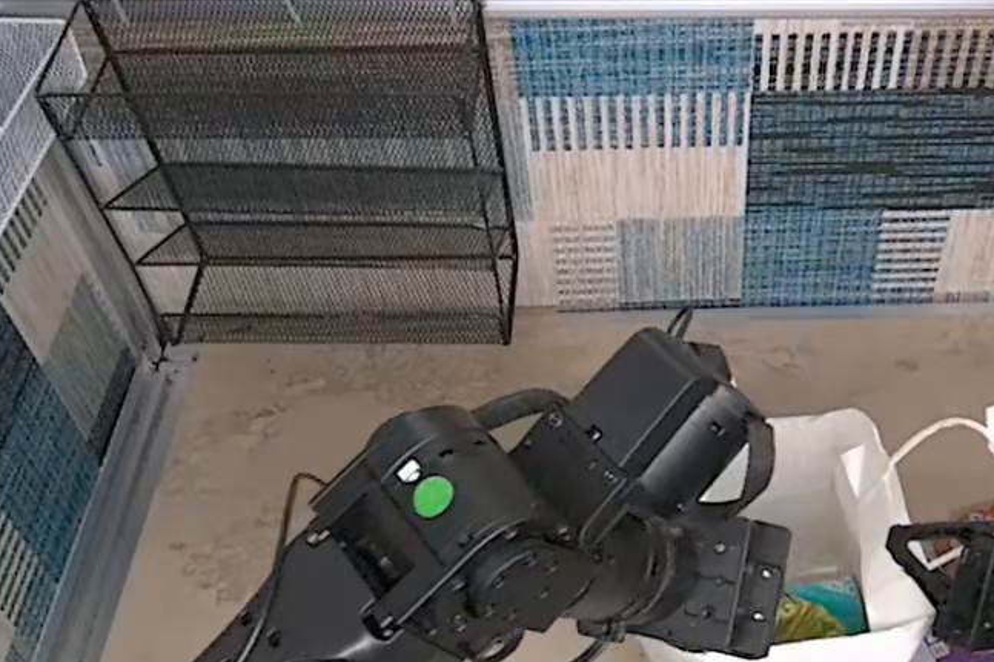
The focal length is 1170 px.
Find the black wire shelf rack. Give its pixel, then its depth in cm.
(304, 168), 113.5 cm
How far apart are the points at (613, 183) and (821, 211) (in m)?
0.216
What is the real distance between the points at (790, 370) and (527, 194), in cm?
32.0
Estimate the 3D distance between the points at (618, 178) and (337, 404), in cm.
36.2
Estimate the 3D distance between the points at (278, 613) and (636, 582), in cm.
15.4
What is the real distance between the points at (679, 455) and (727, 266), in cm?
79.9
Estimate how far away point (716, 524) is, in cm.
56.1
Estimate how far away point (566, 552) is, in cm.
42.2
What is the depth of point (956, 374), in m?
1.204
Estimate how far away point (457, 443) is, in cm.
42.2
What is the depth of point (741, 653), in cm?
56.5
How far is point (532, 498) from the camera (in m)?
0.409
